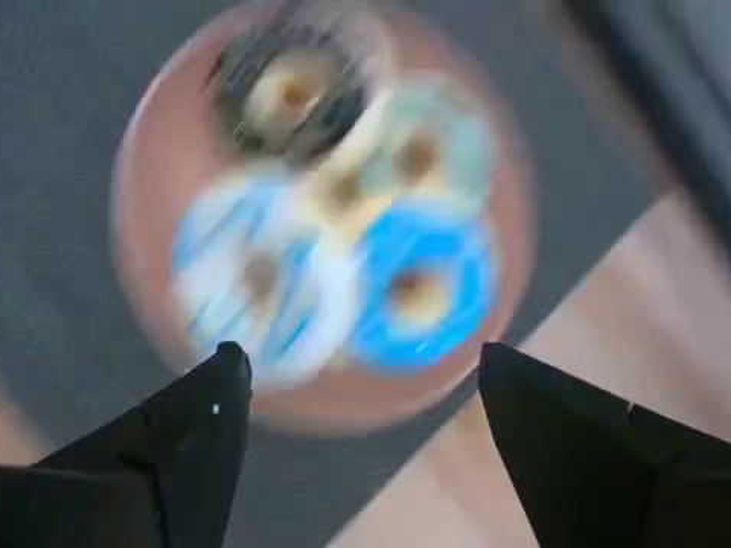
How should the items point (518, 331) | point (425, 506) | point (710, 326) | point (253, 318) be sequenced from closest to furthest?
point (253, 318) < point (425, 506) < point (518, 331) < point (710, 326)

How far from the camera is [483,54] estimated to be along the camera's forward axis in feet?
0.992

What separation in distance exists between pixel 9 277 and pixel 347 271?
0.483 feet

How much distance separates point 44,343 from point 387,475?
0.568 feet

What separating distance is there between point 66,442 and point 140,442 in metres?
0.177

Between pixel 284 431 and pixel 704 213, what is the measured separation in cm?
31.5

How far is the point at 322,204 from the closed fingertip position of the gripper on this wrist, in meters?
0.100

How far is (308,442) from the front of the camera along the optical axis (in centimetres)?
23.8

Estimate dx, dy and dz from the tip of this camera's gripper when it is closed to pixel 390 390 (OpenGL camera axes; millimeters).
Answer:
(11, -36, -126)

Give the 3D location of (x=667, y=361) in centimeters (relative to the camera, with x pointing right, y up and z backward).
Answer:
(18.9, -5.5, -32.8)

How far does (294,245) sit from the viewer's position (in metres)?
0.171

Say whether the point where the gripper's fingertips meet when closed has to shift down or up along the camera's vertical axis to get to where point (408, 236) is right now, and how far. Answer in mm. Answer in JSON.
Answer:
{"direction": "up", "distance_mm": 34}

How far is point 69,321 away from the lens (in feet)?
0.672

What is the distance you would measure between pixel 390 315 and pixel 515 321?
4.19 inches

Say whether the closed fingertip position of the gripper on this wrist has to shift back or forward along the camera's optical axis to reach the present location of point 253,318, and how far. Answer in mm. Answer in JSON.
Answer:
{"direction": "forward", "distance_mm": 78}

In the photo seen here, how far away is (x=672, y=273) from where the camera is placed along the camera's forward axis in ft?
1.109

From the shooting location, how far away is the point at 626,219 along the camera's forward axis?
1.078 ft

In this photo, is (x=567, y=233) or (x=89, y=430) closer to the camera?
(x=89, y=430)

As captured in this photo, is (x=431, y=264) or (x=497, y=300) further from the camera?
(x=497, y=300)

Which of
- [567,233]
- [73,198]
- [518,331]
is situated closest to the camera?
[73,198]

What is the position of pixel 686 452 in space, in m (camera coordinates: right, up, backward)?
(0.039, -0.022, -0.064)

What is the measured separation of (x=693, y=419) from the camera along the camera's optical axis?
0.331m

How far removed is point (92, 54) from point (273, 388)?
0.177 metres

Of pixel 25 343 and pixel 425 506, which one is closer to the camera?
pixel 25 343

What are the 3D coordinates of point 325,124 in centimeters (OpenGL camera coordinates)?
(-1.7, 6.0, -19.7)

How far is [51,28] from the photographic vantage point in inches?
8.46

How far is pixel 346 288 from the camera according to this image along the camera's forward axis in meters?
0.177
